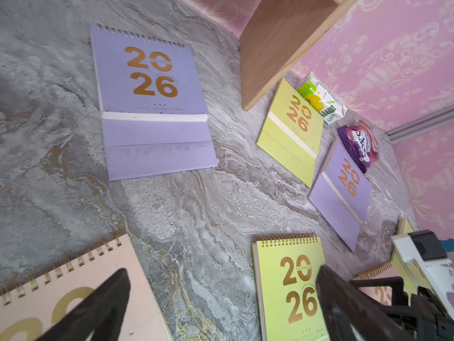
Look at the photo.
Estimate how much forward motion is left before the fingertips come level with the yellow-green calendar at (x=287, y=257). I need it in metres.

0.147 metres

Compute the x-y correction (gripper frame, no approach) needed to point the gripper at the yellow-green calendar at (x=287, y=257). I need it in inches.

4.0 inches right; 6.6 inches down

